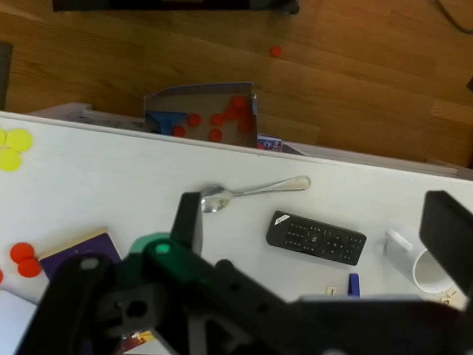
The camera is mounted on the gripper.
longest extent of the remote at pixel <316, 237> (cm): 15.8
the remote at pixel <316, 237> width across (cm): 5.7
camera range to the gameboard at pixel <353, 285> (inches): 27.5
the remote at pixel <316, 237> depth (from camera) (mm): 654
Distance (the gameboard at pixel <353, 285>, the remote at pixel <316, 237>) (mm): 122
